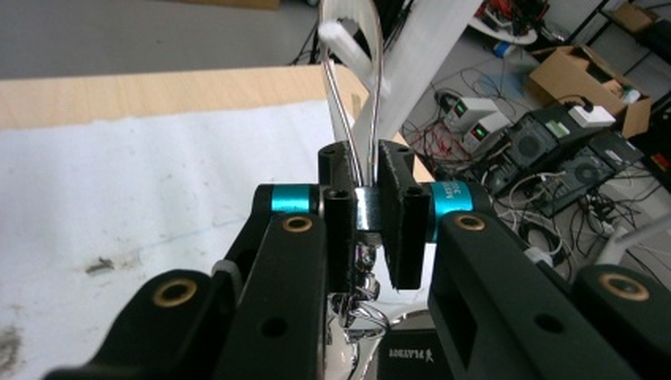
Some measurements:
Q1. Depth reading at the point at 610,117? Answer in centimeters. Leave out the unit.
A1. 137

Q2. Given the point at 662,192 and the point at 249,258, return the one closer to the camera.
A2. point at 249,258

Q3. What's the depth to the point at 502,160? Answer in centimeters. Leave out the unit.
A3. 139

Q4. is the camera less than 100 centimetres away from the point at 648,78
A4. Nope.

